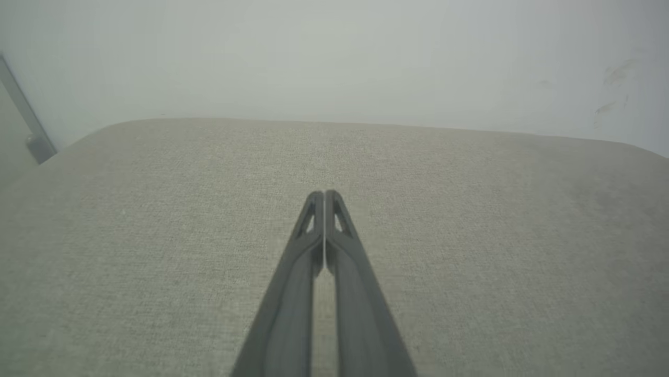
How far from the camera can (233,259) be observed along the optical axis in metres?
0.208

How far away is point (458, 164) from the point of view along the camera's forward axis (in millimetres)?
348

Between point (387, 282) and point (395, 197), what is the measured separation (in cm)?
10.3

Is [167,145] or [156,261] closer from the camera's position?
[156,261]

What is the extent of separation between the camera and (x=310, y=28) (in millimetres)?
526

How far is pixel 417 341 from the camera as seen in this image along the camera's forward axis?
172 mm

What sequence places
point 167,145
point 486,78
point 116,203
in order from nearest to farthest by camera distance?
point 116,203 < point 167,145 < point 486,78

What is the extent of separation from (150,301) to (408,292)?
0.623 feet

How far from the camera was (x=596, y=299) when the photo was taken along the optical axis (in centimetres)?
20.1

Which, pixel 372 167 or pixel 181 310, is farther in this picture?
pixel 372 167

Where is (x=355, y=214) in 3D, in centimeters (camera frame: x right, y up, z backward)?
(2.2, -3.6, -25.8)

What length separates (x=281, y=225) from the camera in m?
0.241

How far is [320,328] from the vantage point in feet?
0.567

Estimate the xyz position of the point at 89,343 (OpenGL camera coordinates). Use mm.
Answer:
(-156, -106, -152)

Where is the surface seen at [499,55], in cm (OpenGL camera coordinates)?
(37.4, 27.6, -56.2)

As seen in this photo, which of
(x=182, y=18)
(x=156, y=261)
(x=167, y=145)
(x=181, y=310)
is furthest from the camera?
(x=182, y=18)

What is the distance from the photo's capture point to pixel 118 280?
0.187 m

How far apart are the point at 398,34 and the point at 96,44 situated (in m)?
0.654

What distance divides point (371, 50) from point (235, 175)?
0.422 metres

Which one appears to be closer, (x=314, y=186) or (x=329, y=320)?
(x=329, y=320)

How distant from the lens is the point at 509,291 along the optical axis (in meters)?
0.203

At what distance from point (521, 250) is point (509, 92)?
530mm

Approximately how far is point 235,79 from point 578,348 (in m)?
0.671
